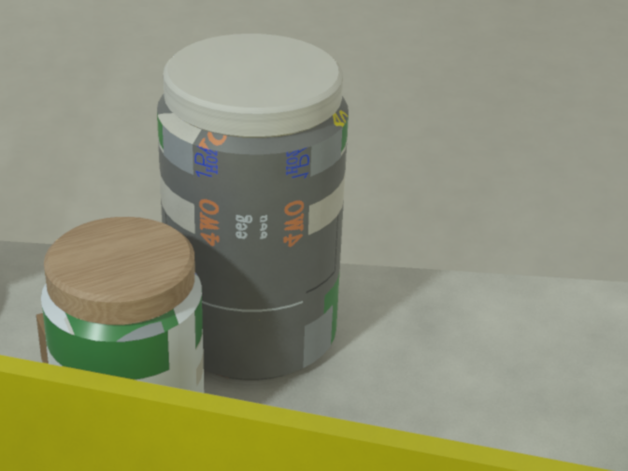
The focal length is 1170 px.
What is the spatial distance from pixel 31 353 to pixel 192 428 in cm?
16.7

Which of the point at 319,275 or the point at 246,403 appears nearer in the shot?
the point at 246,403

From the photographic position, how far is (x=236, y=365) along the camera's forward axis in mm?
575

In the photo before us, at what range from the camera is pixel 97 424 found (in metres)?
0.476

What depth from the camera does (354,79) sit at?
2.902 metres

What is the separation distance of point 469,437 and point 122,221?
0.634 feet

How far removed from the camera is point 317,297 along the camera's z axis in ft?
1.869

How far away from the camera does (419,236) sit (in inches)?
91.28

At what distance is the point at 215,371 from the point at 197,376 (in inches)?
2.34

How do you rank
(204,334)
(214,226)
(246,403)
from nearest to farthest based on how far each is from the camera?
(246,403)
(214,226)
(204,334)

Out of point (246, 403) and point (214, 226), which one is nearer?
point (246, 403)

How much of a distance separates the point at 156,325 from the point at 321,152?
0.355ft

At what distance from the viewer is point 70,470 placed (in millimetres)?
495

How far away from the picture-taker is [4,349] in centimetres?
60.2

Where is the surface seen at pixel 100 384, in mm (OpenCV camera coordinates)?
(-85, 59, 468)

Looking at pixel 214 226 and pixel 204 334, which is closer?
pixel 214 226

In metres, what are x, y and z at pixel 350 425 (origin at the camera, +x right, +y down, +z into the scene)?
(0.014, 0.074, 0.453)

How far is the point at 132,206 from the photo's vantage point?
2375 millimetres

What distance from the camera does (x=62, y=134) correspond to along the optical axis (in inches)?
103.09

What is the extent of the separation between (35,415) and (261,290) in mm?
122

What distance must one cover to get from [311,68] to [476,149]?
212.5 centimetres

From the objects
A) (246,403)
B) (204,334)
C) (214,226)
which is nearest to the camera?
(246,403)

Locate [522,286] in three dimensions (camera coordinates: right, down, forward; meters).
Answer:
(0.119, 0.029, 0.663)
